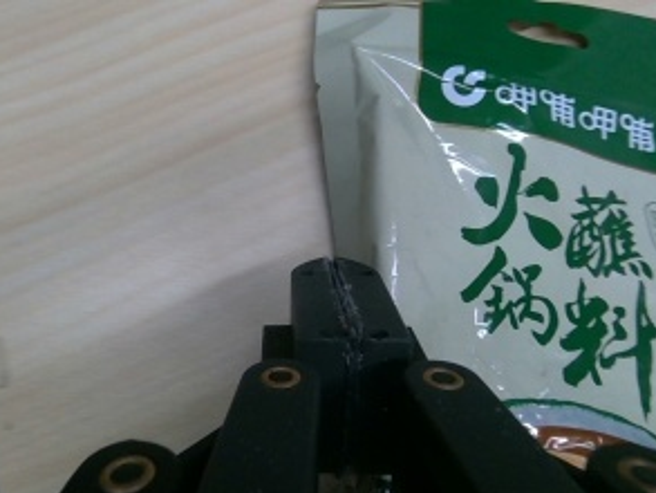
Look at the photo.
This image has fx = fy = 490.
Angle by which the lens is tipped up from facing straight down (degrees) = 19 deg
